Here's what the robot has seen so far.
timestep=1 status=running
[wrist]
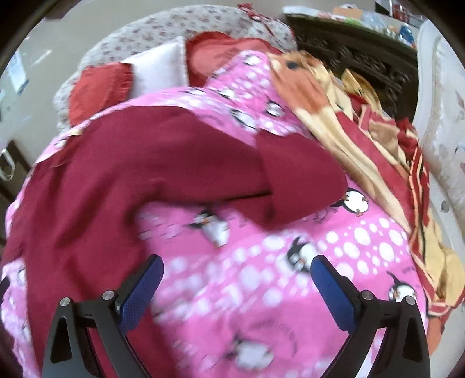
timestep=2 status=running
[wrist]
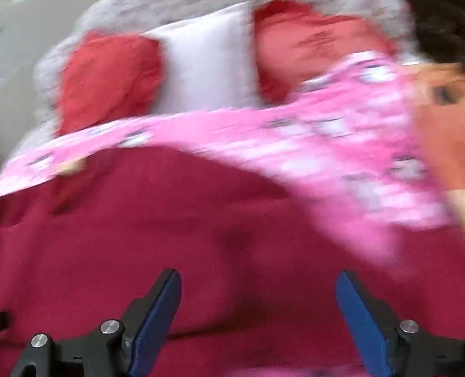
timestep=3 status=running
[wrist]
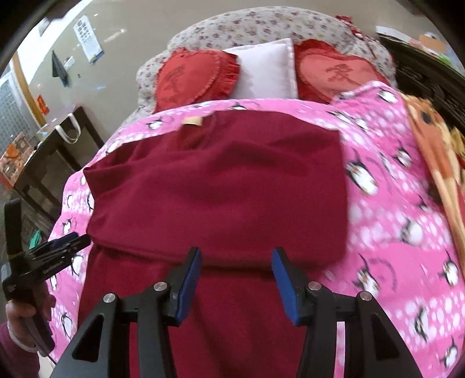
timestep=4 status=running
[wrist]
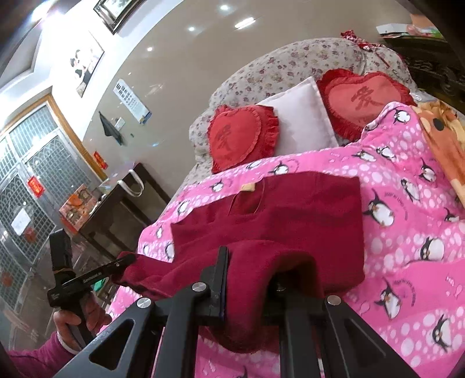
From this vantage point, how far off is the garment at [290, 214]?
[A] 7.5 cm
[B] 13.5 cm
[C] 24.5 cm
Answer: C
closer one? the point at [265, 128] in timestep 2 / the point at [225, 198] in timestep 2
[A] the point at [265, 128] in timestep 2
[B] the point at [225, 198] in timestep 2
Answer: B
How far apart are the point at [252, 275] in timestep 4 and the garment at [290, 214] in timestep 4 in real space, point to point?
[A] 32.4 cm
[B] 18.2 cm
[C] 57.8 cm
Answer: B
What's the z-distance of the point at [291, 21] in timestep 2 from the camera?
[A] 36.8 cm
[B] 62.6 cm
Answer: B
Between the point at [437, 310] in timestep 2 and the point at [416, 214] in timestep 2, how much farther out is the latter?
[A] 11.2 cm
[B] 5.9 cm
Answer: A
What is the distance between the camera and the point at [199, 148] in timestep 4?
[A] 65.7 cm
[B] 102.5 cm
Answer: B
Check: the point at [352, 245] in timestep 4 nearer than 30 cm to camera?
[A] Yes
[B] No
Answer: A
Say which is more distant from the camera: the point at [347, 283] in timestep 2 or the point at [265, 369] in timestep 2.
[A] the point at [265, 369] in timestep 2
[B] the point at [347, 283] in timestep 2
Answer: A
